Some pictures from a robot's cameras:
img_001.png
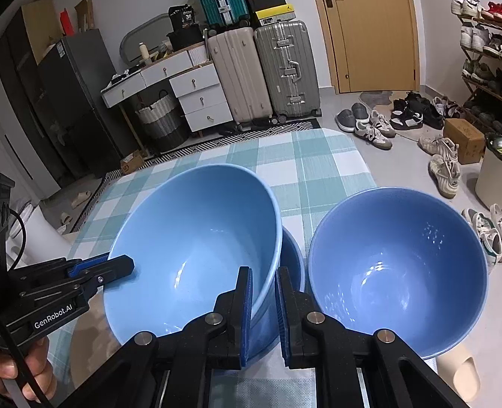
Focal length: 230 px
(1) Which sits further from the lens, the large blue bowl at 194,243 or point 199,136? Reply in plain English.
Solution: Point 199,136 sits farther back.
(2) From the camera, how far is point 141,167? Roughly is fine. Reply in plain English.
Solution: 2.0 m.
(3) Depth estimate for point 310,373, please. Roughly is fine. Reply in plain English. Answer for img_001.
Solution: That's 0.2 m.
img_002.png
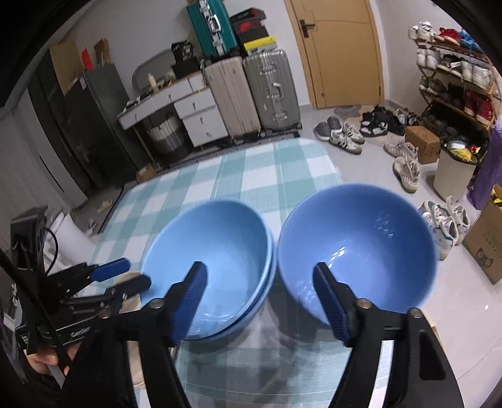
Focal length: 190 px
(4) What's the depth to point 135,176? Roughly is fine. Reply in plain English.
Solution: 2.0 m.
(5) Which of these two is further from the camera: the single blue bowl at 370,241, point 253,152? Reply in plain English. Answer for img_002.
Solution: Point 253,152 sits farther back.
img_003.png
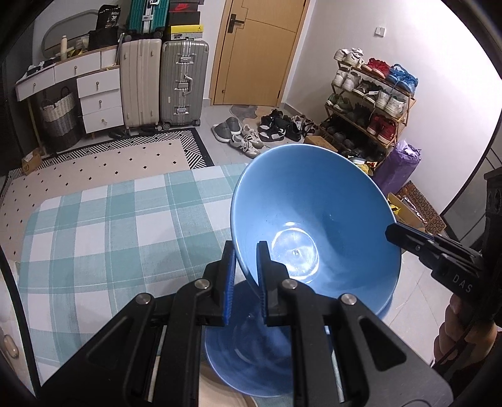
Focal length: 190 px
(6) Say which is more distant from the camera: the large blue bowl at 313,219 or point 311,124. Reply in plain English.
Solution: That's point 311,124.
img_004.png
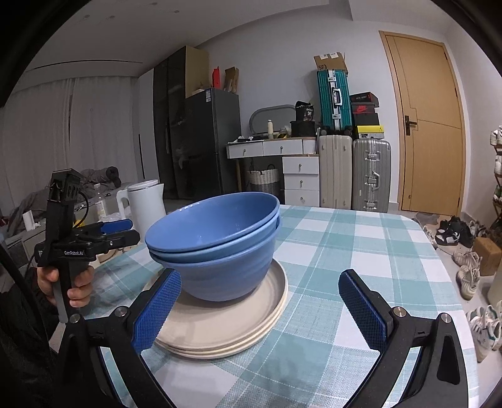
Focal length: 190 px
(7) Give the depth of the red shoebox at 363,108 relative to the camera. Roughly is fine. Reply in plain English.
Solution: The red shoebox at 363,108 sits about 1.6 m away.
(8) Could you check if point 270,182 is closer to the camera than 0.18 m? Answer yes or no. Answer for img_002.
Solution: No.
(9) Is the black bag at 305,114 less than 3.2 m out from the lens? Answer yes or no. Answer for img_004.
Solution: Yes.
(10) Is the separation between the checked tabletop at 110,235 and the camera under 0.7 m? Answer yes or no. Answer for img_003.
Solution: Yes.
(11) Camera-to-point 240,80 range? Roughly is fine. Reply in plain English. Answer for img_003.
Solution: Its depth is about 2.2 m.
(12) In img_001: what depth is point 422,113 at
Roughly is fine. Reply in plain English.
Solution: Close to 1.3 m.
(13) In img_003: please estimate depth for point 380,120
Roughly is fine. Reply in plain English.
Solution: Depth: 1.2 m.
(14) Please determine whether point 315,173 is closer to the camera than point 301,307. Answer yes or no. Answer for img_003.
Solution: No.
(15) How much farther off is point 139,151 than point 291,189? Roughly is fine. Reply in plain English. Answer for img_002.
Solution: Point 139,151 is farther by 1.5 m.
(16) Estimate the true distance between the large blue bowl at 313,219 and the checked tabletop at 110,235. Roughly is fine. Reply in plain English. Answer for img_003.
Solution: It comes to 0.4 m.
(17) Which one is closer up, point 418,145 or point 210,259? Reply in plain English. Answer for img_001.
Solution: It's point 210,259.
